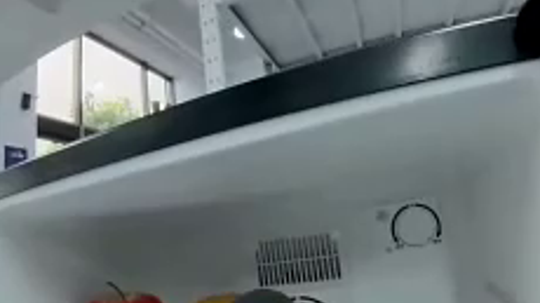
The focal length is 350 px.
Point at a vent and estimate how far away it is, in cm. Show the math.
Pixel: (287, 259)
Edges: (256, 266), (340, 256)
Size in pixels = √((340 - 256)² + (266 - 256)²) = 85 px
True size ≈ 8.8 cm
Distance = focal length × true size / size in pixels = 350 × 8.8 / 85 = 36.2 cm
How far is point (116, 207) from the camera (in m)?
0.289
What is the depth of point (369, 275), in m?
0.321
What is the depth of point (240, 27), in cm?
108.2
